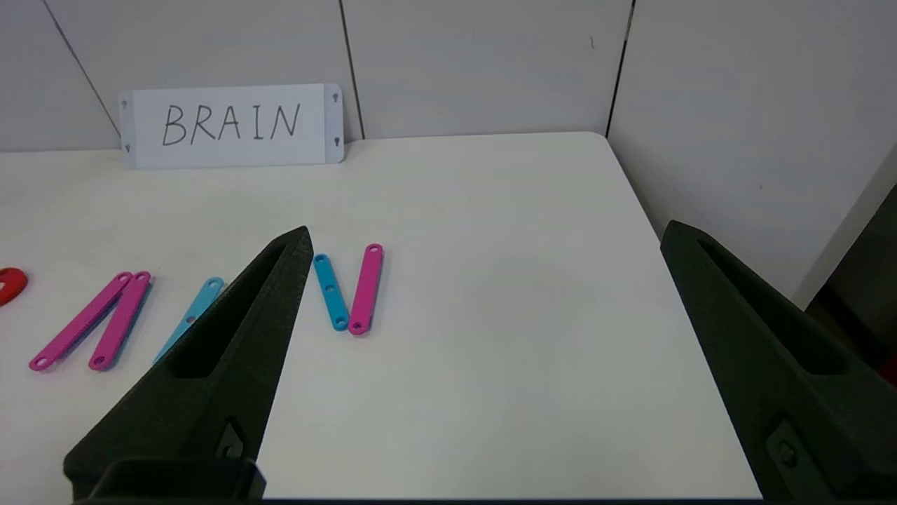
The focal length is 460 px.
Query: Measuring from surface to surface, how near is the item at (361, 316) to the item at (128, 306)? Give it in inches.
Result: Approx. 9 inches.
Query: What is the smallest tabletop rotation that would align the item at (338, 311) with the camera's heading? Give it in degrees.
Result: Approx. 21 degrees.
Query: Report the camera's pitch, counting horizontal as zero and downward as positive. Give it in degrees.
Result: Approx. 42 degrees.
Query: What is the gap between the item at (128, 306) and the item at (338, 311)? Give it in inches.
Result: Approx. 7 inches.
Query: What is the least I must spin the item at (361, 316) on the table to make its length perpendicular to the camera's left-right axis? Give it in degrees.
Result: Approx. 4 degrees.
